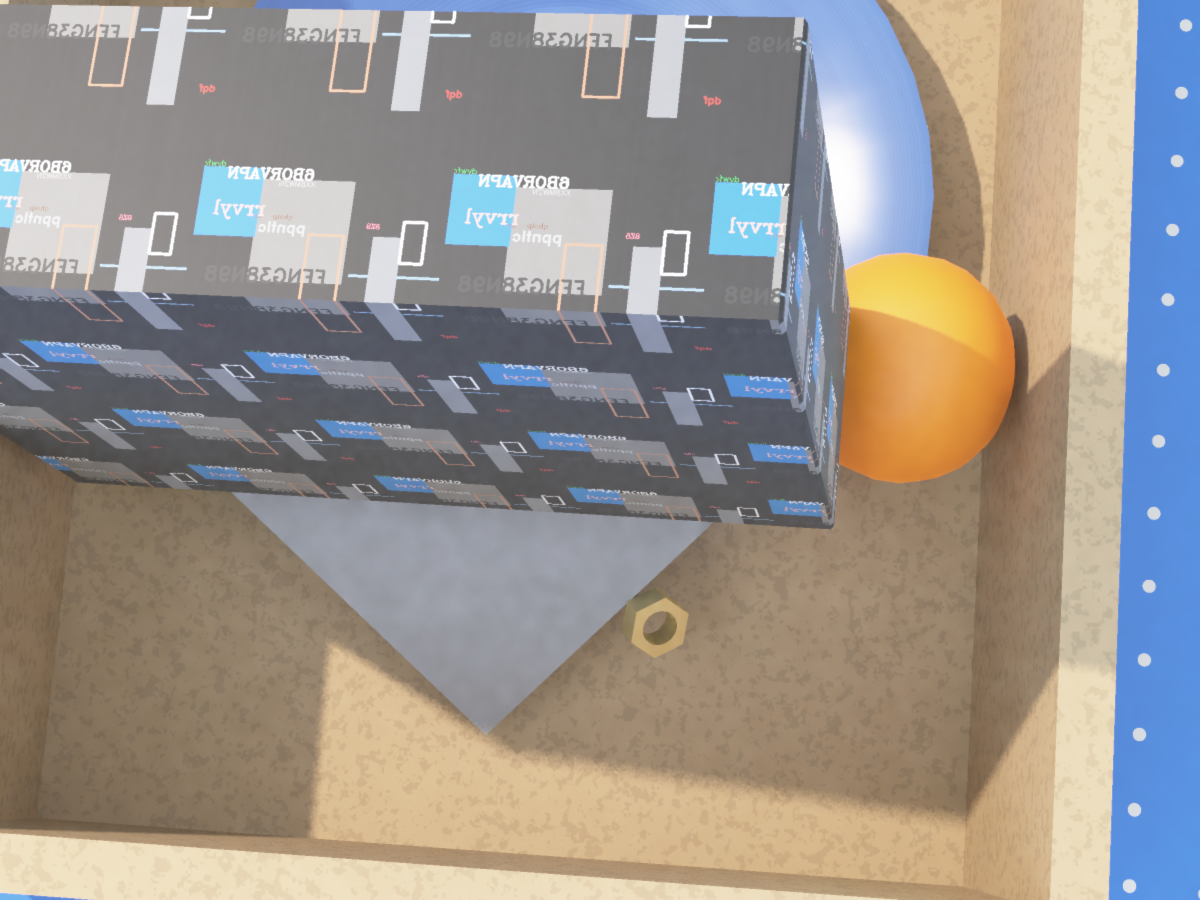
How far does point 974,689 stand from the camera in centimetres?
60.9

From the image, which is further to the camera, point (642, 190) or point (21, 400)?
point (21, 400)

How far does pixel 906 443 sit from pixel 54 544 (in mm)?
249

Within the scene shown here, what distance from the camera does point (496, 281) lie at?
1.287 ft

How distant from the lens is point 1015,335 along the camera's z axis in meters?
0.585

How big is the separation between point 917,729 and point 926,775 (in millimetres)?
14

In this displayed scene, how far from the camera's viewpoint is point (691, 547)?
621 millimetres

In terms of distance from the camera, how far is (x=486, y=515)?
585 millimetres

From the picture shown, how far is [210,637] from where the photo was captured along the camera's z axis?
616 mm

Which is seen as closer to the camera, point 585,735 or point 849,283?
point 849,283

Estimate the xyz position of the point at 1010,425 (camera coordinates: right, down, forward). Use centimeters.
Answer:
(11.6, -0.7, 58.3)

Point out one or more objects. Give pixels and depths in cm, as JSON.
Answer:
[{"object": "box", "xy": [424, 258], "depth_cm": 39.6}]

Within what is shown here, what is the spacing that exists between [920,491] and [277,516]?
7.56 inches

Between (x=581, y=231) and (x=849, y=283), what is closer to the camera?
(x=581, y=231)

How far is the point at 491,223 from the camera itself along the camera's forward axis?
396mm

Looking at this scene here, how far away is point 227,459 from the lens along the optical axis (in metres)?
0.532

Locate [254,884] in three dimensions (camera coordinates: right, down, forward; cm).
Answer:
(-8.2, 10.3, 49.0)

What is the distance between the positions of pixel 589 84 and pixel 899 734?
0.278 meters
